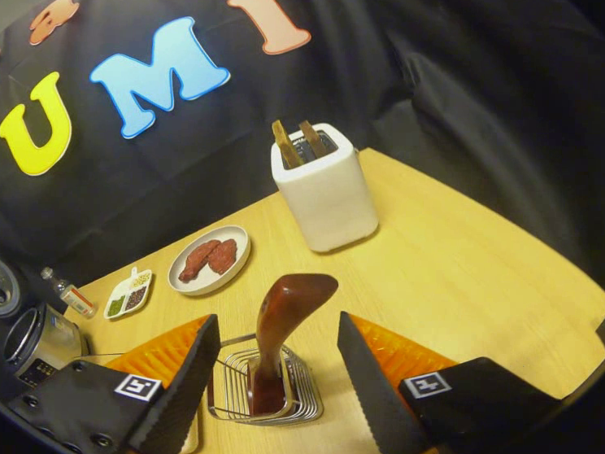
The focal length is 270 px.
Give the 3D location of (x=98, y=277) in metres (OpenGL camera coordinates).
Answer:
(-0.723, -0.229, -0.713)

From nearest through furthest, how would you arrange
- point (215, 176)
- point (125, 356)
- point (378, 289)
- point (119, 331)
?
1. point (125, 356)
2. point (378, 289)
3. point (119, 331)
4. point (215, 176)

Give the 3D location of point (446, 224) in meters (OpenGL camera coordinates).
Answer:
(0.220, -0.001, -0.353)

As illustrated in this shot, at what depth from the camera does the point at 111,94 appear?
0.497 m

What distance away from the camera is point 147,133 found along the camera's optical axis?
593 millimetres

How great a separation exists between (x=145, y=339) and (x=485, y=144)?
3.123ft

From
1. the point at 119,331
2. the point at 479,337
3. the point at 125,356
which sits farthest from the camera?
the point at 119,331

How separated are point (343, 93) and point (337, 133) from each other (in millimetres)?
444

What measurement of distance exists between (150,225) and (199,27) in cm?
70.9

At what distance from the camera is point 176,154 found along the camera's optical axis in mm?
651

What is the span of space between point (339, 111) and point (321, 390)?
0.790 metres

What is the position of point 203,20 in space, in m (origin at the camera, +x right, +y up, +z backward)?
(-0.264, 0.661, -0.472)

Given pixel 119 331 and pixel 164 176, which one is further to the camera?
pixel 164 176

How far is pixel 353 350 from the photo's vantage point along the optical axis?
12.0 cm

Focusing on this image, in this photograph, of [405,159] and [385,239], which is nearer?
[385,239]

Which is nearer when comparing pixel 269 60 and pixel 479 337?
pixel 479 337

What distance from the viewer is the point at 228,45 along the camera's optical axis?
1.773ft

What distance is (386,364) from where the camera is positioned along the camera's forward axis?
3.74 inches

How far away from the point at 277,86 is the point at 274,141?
7.44 inches

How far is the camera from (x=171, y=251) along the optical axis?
2.151 feet

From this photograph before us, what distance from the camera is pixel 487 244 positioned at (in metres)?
0.290

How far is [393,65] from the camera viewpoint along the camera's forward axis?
616 mm

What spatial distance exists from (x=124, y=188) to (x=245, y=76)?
516mm
